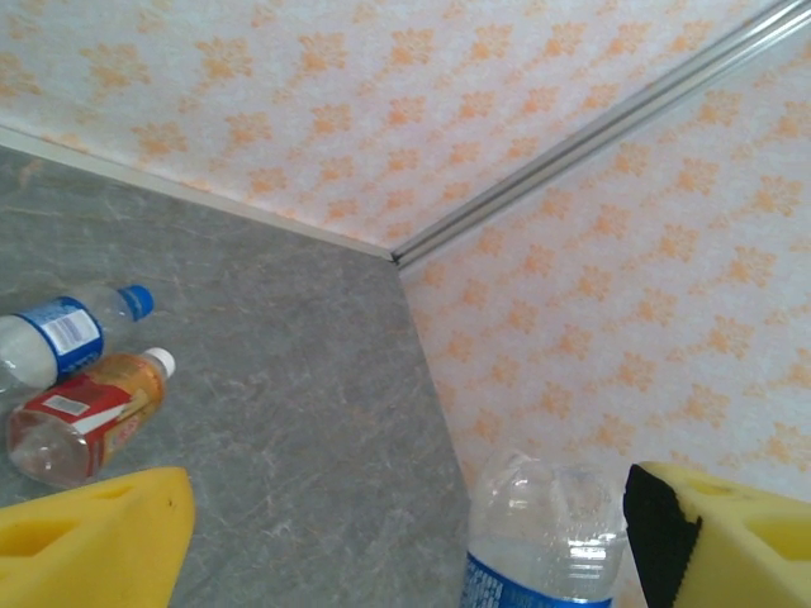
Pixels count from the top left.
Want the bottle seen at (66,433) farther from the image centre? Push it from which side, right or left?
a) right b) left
a)
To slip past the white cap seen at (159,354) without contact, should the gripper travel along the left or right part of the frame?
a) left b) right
b)
